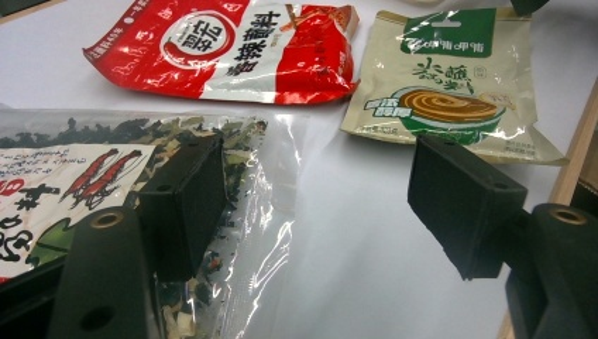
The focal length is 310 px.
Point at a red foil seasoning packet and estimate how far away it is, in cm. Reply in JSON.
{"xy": [233, 50], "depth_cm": 27.1}
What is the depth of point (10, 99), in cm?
24.5
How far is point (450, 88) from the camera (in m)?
0.230
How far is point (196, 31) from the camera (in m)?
0.285
